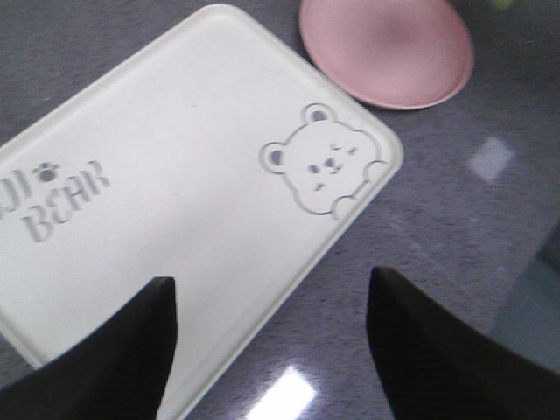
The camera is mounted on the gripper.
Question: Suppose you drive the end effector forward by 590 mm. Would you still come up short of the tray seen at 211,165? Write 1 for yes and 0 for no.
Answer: 0

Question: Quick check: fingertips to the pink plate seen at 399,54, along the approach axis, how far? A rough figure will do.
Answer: Looks like 42 cm.

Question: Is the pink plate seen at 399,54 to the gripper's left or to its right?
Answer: Right!

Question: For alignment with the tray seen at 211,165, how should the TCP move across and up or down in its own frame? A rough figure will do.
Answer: Move 5 cm left and 6 cm down.

